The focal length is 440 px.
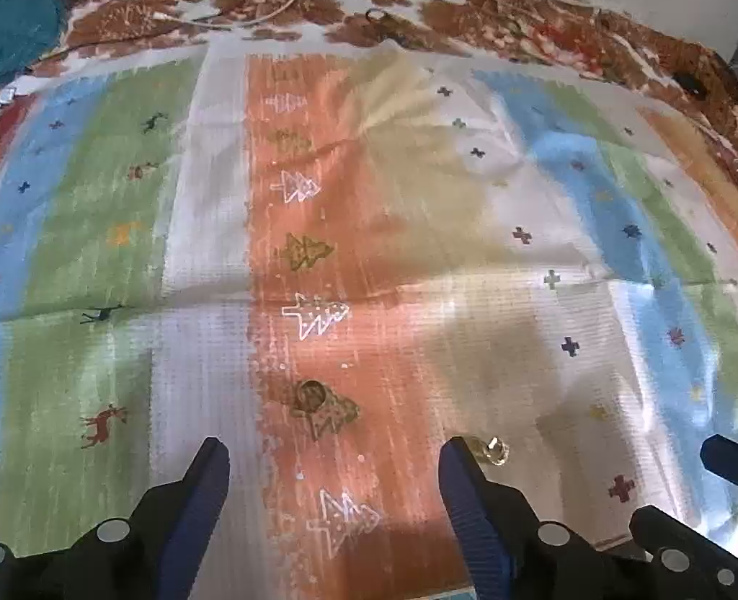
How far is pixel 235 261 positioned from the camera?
0.31 meters

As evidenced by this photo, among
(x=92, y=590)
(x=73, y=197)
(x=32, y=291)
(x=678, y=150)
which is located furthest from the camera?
(x=678, y=150)

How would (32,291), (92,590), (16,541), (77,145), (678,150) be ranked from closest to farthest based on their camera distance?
(92,590)
(16,541)
(32,291)
(77,145)
(678,150)

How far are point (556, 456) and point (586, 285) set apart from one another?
0.488ft

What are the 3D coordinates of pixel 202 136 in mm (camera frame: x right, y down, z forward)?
(-156, -161, 387)

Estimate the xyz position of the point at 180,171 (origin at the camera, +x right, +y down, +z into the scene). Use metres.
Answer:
(-0.164, -0.117, 0.356)

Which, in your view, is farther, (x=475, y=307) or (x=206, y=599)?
(x=475, y=307)

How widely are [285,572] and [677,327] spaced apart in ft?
1.28

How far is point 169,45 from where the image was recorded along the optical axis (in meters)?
0.50

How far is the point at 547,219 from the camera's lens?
389 mm

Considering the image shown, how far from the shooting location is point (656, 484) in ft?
0.82

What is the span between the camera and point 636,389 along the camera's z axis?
0.30 metres

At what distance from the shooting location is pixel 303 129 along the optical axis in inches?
16.26

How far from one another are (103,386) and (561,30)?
3.068 ft

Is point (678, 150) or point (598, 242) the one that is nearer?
point (598, 242)

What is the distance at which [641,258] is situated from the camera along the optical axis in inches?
15.01

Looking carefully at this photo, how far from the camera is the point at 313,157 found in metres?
0.39

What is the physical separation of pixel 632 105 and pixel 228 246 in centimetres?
73.2

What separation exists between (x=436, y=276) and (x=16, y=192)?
0.40 m

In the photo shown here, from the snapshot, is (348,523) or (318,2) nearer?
(348,523)

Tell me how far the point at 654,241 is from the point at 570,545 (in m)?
0.45

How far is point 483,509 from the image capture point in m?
0.08

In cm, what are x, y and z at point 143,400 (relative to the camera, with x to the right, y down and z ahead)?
(-13.5, 5.9, 23.6)
